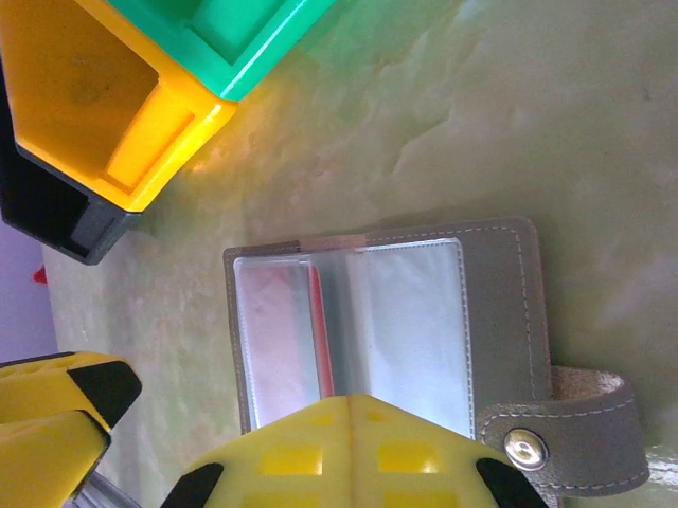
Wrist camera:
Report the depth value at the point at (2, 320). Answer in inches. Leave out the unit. 25.3
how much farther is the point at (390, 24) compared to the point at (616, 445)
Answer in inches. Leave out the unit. 1.9
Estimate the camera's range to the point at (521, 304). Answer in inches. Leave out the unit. 4.3
